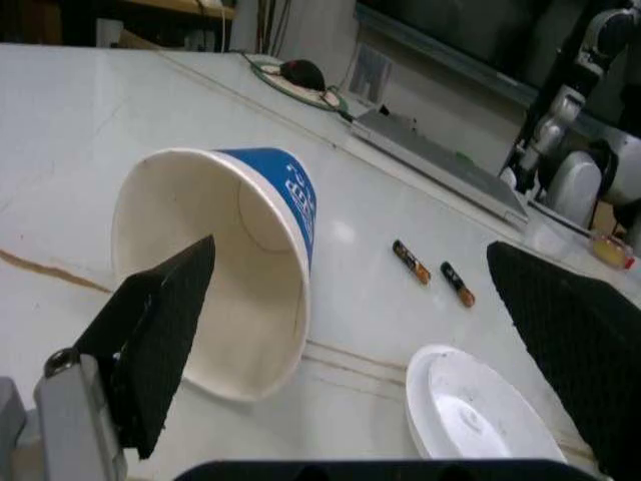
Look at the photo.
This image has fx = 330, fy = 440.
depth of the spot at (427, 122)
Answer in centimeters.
230.4 centimeters
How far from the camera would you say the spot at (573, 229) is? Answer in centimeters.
64.1 centimeters
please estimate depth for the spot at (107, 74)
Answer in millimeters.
376 millimeters
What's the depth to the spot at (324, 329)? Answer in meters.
0.210 meters
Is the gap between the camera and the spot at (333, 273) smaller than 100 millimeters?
no
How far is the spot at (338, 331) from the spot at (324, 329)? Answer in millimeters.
10 millimeters
